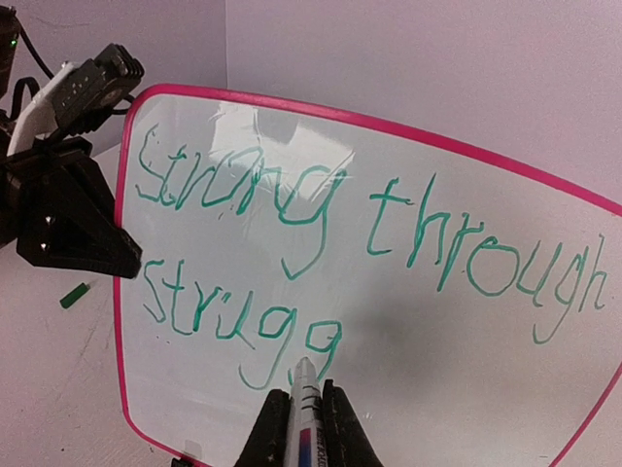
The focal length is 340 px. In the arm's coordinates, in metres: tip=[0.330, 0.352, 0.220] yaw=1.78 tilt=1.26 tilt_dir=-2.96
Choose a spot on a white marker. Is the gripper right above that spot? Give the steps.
White marker: pixel (302, 381)
Where the gripper would land: (311, 401)
Offset right in the picture ≈ -0.002 m
Offset up in the picture ≈ 0.008 m
Picture right, in the arm's axes = (cos(yaw), sin(yaw)) = (cos(1.78), sin(1.78)) = (-0.208, 0.978)
Picture up, in the arm's axes = (-sin(yaw), cos(yaw)) = (-0.978, -0.208)
Move = offset right · picture right + offset up · picture up = -0.002 · (-0.208, 0.978) + 0.008 · (-0.978, -0.208) = (-0.007, -0.004) m
Goal = tip + move = (0.330, 0.352) + (-0.007, -0.004) = (0.323, 0.348) m
Length of the move = √((-0.007)² + (-0.004)²) = 0.008 m
Lined up (within 0.02 m)? 0.008 < 0.02, so yes
